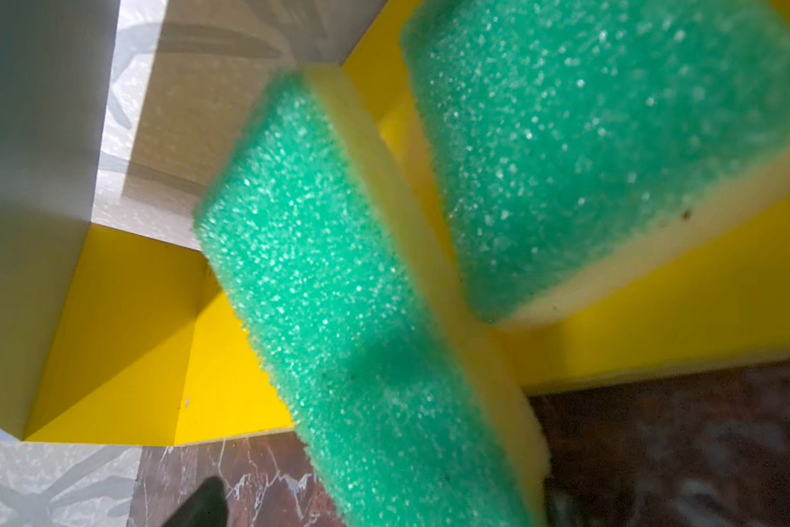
### gap between jaw tips and the sponge at (630, 106)? No need to be exact. Write numbers in words.
nine centimetres

### How far off is the marble at (779, 484) from the fingertips in each gripper direction? No need to be exact. Write numbers in words.
right by seven centimetres, up by two centimetres and back by one centimetre

